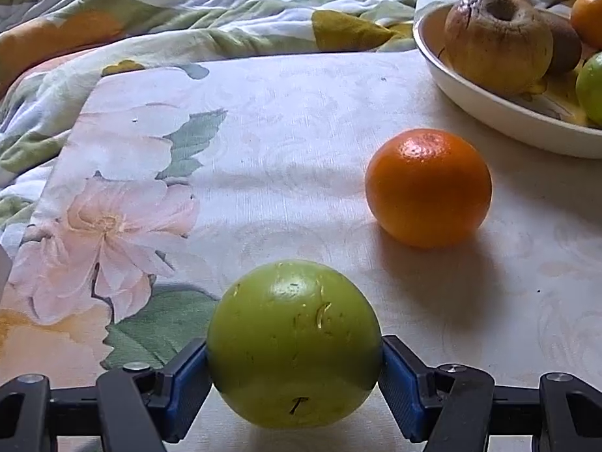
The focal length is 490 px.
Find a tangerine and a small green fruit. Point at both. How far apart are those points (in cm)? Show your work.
Tangerine: pixel (427, 180), depth: about 18.8 cm
Small green fruit: pixel (293, 334), depth: about 11.9 cm
Difference across the image: about 7.0 cm
Depth difference = 18.8 - 11.9 = 6.9 cm
Distance = sqrt(difference across the image^2 + depth difference^2) = sqrt(7.0^2 + 6.9^2) = 9.8 cm
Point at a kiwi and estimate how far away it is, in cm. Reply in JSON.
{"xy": [564, 39], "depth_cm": 29.0}
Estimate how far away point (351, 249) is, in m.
0.215
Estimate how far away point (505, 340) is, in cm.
18.0
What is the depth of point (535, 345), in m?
0.177
